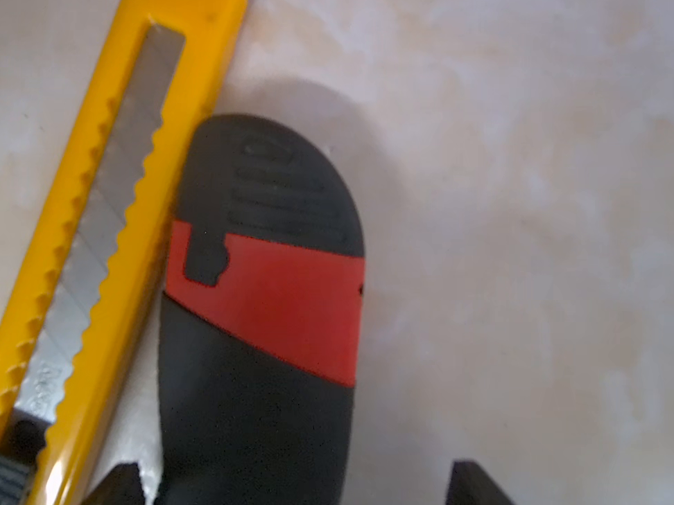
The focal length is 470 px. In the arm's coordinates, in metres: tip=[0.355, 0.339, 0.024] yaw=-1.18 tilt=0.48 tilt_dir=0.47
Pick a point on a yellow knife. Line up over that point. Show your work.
Yellow knife: pixel (75, 237)
Spot straight below the gripper: (296, 498)
Gap right in the picture ≈ -0.047 m
Gap up in the picture ≈ 0.050 m
Picture right, in the arm's axes = (cos(yaw), sin(yaw)) = (cos(-1.18), sin(-1.18)) = (0.381, -0.925)
Picture up, in the arm's axes = (-sin(yaw), cos(yaw)) = (0.925, 0.381)
Move = gap right × picture right + gap up × picture up = -0.047 × (0.381, -0.925) + 0.050 × (0.925, 0.381) = (0.028, 0.063) m
Goal = tip + move = (0.355, 0.339) + (0.028, 0.063) = (0.383, 0.402) m
Distance to move = √(0.028² + 0.063²) = 0.069 m
Already lined up (within 0.02 m)? 0.069 ≥ 0.02, so no
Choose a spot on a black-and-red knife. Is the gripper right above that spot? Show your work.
Black-and-red knife: pixel (264, 375)
Spot straight below the gripper: (296, 498)
Gap right in the picture ≈ -0.006 m
Gap up in the picture ≈ 0.025 m
Picture right, in the arm's axes = (cos(yaw), sin(yaw)) = (cos(-1.18), sin(-1.18)) = (0.381, -0.925)
Picture up, in the arm's axes = (-sin(yaw), cos(yaw)) = (0.925, 0.381)
Move = gap right × picture right + gap up × picture up = -0.006 × (0.381, -0.925) + 0.025 × (0.925, 0.381) = (0.021, 0.015) m
Goal = tip + move = (0.355, 0.339) + (0.021, 0.015) = (0.376, 0.354) m
Distance to move = √(0.021² + 0.015²) = 0.026 m
Lined up (within 0.02 m)? 0.026 ≥ 0.02, so no
